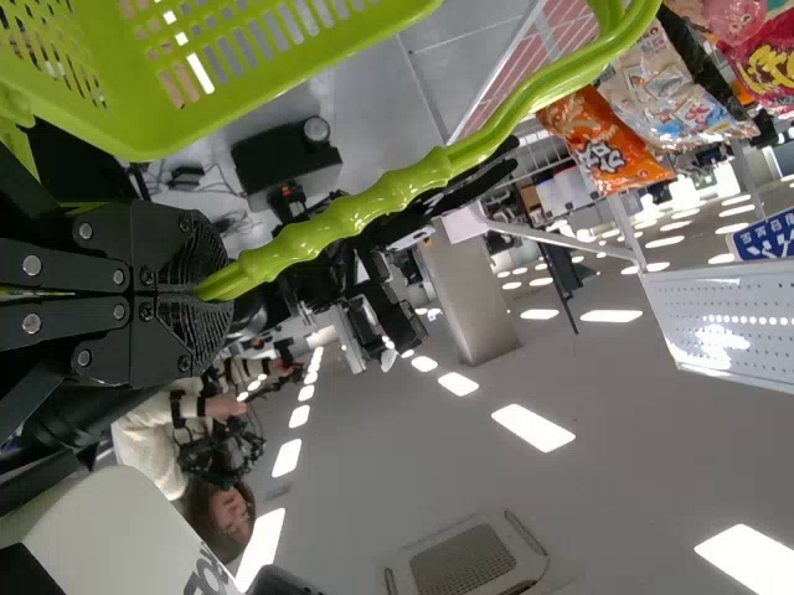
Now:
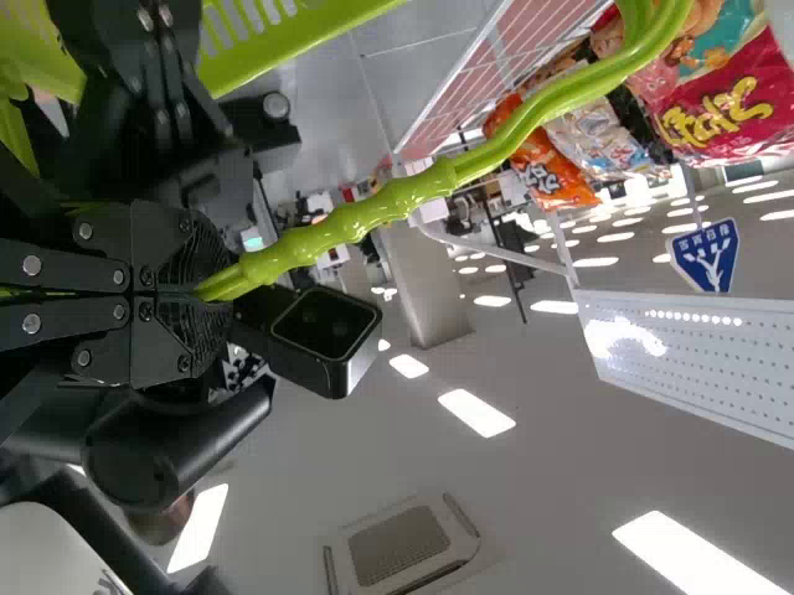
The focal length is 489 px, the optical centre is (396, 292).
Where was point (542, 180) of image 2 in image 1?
[605, 158]
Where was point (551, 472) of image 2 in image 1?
[618, 486]
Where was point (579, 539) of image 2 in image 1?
[657, 557]
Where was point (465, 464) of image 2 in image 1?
[525, 480]
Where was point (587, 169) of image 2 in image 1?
[654, 139]
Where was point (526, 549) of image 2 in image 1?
[599, 568]
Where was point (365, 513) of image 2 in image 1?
[424, 534]
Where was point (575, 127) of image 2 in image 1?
[643, 90]
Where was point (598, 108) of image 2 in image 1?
[669, 67]
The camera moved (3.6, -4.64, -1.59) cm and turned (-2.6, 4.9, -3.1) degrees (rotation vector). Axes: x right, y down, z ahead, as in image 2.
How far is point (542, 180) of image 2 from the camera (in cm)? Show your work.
In image 1: (605, 158)
Lens distortion: small
Without the rotation = (605, 158) rotated by (2.6, -4.9, 3.1) degrees = (567, 149)
Shift in y = 149 - 180 = -31 px
Pixels from centre = 149 - 292 = -143 px
Depth = (focal length * move down - pixels from centre * move ahead) / shift = (489 * (-4.64) - (-143) * (-1.59)) / (-31) = (-2268.96 - 227.37) / (-31) = -2496.33 / (-31) = 80.5 cm
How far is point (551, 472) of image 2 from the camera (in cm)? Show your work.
In image 1: (618, 486)
Lens distortion: small
Without the rotation = (618, 486) rotated by (2.6, -4.9, 3.1) degrees = (557, 465)
Shift in y = 465 - 472 = -7 px, too small to triangulate
Depth by eye: about 294.5 cm
